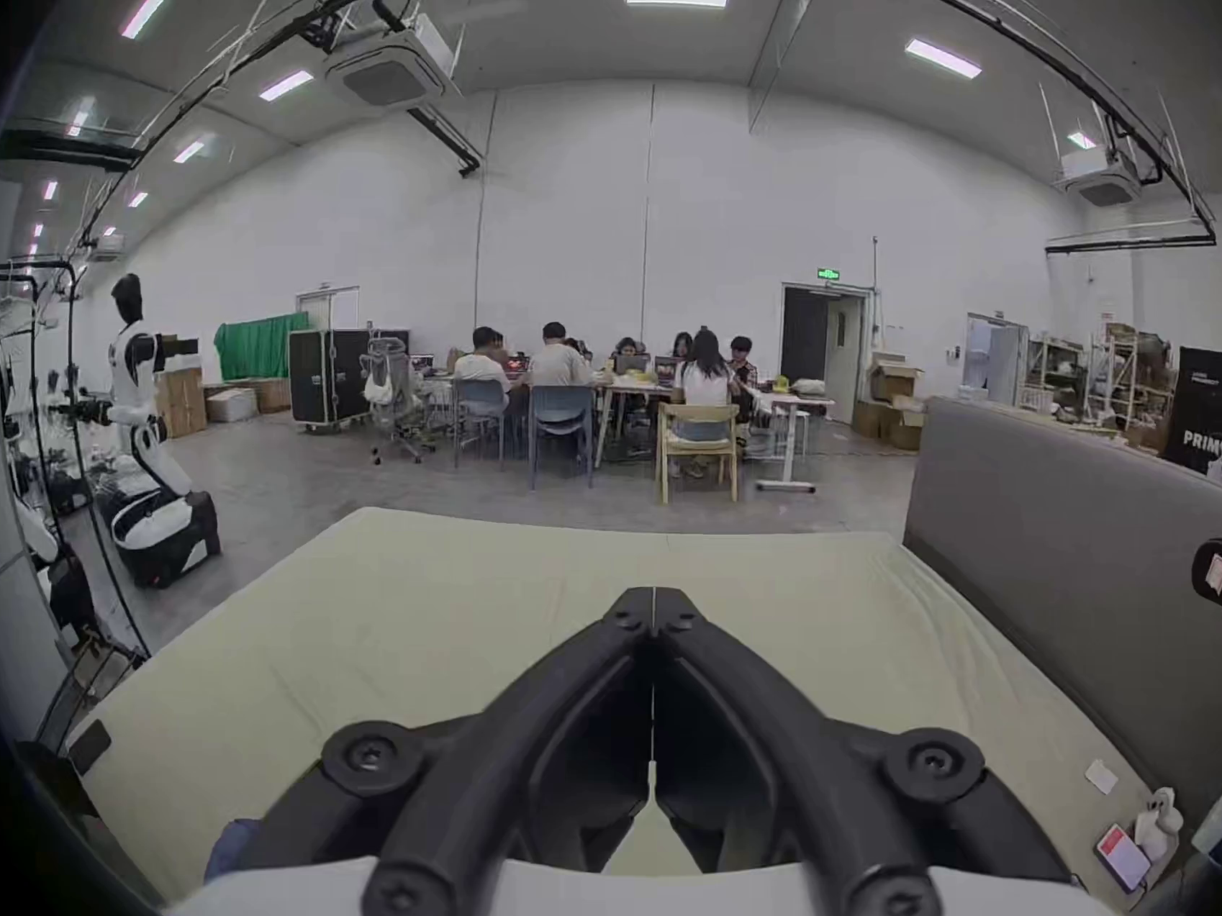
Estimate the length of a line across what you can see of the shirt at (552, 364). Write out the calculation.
True size ≈ 44.6 cm
Opposite edges: (531, 364), (588, 364)
Size in pixels = 588 - 531 = 57 px
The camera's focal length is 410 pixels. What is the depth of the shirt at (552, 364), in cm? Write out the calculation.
Distance = focal length × true size / size in pixels = 410 × 44.6 / 57 = 320.8 cm
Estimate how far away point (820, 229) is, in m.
5.622
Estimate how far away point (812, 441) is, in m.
5.099
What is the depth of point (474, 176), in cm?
538.2
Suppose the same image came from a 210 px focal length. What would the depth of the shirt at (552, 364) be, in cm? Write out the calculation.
Distance = focal length × true size / size in pixels = 210 × 44.6 / 57 = 164.3 cm
